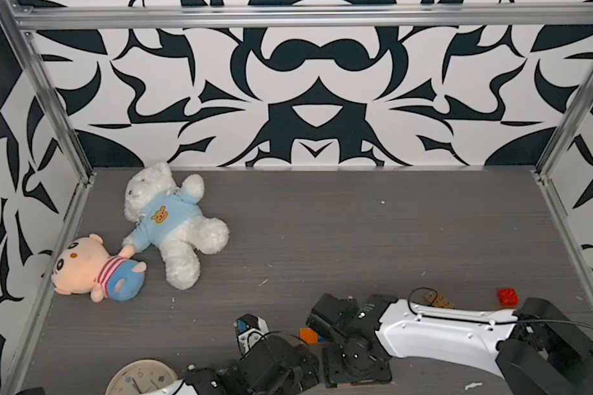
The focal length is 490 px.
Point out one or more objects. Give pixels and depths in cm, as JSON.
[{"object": "pink doll plush toy", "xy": [119, 276], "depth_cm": 94.5}, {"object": "white teddy bear blue shirt", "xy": [182, 232], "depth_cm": 101.8}]
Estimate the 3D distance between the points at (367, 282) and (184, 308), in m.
0.38
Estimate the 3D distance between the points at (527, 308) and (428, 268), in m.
0.53
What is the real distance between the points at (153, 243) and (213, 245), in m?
0.17
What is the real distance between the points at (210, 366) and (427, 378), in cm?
43.7
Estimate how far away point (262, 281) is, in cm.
102.2
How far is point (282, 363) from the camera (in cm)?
64.6
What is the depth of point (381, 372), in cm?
81.0
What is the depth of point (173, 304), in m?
0.99
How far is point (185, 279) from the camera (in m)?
0.96
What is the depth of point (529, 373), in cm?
48.3
